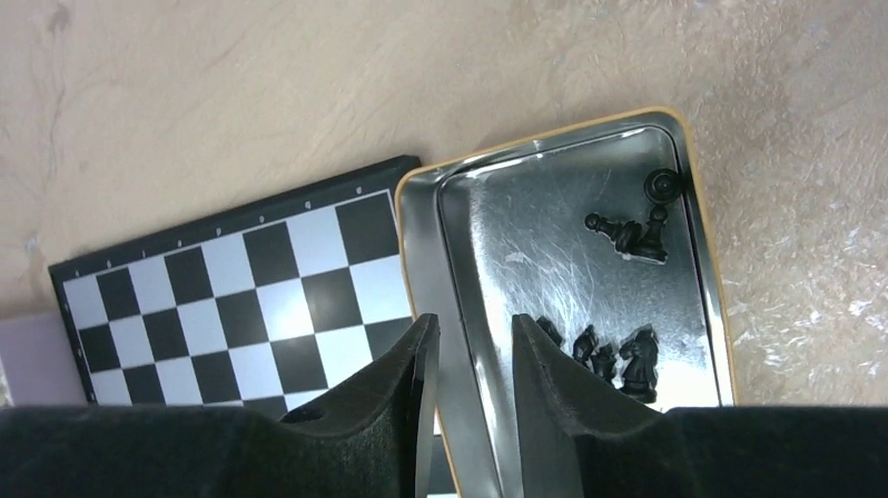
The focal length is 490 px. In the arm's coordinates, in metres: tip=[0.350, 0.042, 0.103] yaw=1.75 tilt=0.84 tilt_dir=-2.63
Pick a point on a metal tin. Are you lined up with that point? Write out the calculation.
Metal tin: pixel (504, 258)
Spot straight below the gripper: (541, 285)
Offset right in the image ≈ -0.019 m
Offset up in the image ≈ 0.014 m
Image right, in the arm's axes = (cos(yaw), sin(yaw)) = (cos(1.75), sin(1.75)) = (-0.178, 0.984)
Image up, in the arm's axes = (-sin(yaw), cos(yaw)) = (-0.984, -0.178)
Move = offset right · image right + offset up · image up = -0.019 · (-0.178, 0.984) + 0.014 · (-0.984, -0.178) = (-0.010, -0.021) m
New position = tip + move = (0.350, 0.042) + (-0.010, -0.021) = (0.340, 0.021) m
Length of the move = √((-0.010)² + (-0.021)²) = 0.023 m
Lined up (within 0.02 m)? 0.023 ≥ 0.02, so no
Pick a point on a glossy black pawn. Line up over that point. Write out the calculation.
Glossy black pawn: pixel (622, 232)
Spot straight below the gripper: (541, 285)
Offset right in the image ≈ 0.037 m
Offset up in the image ≈ 0.026 m
Image right, in the arm's axes = (cos(yaw), sin(yaw)) = (cos(1.75), sin(1.75)) = (-0.178, 0.984)
Image up, in the arm's axes = (-sin(yaw), cos(yaw)) = (-0.984, -0.178)
Move = offset right · image right + offset up · image up = 0.037 · (-0.178, 0.984) + 0.026 · (-0.984, -0.178) = (-0.032, 0.032) m
New position = tip + move = (0.350, 0.042) + (-0.032, 0.032) = (0.318, 0.074) m
Length of the move = √((-0.032)² + 0.032²) = 0.045 m
Lined up before moving (within 0.02 m)? 0.045 ≥ 0.02, so no
